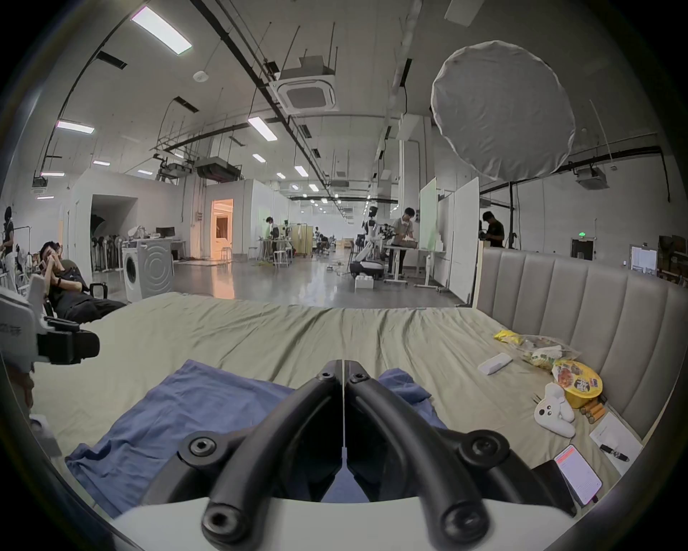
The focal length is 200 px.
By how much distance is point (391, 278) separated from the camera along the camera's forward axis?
4303mm

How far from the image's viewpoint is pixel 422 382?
0.447 m

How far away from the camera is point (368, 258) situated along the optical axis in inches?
174.65

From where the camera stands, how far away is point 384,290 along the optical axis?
3.457 meters

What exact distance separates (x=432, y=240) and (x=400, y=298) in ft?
4.881

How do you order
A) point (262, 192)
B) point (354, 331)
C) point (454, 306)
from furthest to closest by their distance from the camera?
point (262, 192)
point (454, 306)
point (354, 331)

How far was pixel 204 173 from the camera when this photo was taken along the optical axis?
5.259m

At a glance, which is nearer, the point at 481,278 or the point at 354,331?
the point at 354,331

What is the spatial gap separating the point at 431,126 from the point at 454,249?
5184mm

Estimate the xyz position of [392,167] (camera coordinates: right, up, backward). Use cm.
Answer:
(171.6, 384.4, -647.5)

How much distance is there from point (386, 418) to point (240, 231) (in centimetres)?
767.6

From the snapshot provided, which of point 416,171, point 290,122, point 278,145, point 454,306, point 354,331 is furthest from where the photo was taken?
point 278,145

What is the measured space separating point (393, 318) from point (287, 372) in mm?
547

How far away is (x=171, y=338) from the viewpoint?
1.717ft

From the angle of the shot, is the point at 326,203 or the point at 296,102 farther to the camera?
the point at 326,203

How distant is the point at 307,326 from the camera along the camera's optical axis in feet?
2.512

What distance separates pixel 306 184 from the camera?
7319 millimetres

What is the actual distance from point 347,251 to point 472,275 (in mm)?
4992

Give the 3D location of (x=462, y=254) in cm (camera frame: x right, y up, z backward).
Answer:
(177.9, 32.5, -272.0)

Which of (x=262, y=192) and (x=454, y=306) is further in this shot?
(x=262, y=192)

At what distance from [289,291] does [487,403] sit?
127.15 inches

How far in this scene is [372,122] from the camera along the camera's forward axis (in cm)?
527.7

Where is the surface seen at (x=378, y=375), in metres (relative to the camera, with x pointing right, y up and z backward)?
(0.089, -0.258, -0.484)
